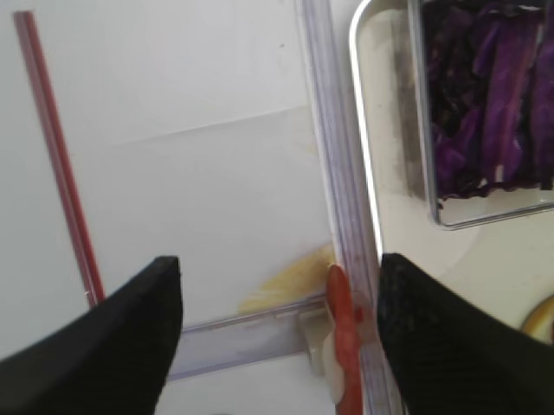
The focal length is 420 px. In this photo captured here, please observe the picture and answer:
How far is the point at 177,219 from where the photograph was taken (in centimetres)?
27.4

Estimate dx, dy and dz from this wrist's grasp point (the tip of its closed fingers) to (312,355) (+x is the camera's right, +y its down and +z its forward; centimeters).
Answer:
(1.9, 7.1, 12.9)

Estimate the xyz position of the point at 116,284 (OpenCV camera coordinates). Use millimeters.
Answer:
(-106, 64, 280)

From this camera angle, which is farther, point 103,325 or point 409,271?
point 409,271

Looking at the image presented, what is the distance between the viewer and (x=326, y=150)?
272 millimetres

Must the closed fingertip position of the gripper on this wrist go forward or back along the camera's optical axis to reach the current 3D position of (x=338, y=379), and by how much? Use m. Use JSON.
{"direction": "forward", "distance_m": 0.124}

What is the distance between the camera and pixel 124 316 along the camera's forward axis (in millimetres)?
84

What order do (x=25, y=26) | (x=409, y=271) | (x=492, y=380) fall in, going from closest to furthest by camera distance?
(x=492, y=380)
(x=409, y=271)
(x=25, y=26)

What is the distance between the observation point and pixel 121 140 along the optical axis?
264 mm

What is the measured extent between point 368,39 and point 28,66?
8.01 inches

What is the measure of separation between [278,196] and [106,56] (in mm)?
134

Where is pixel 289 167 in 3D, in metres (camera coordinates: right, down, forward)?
(0.008, -0.013, 0.273)

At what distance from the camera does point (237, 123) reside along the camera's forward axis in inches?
10.46

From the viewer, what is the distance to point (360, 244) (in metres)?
0.283

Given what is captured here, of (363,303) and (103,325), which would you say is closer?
(103,325)

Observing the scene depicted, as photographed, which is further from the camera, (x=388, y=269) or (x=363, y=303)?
(x=363, y=303)

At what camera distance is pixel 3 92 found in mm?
255

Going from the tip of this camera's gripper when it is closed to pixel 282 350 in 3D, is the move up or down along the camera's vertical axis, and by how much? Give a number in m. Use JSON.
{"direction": "down", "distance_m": 0.085}

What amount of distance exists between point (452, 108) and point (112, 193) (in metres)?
0.213

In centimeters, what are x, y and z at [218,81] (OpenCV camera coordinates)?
(-3.6, -6.5, 26.1)

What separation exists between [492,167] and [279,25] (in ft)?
0.494

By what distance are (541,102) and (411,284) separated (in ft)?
0.643

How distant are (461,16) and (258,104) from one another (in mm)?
124

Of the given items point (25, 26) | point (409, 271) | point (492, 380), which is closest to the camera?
point (492, 380)

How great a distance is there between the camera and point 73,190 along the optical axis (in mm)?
267

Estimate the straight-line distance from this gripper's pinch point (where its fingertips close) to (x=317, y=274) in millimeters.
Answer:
170

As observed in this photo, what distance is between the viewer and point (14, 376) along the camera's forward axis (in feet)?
0.205
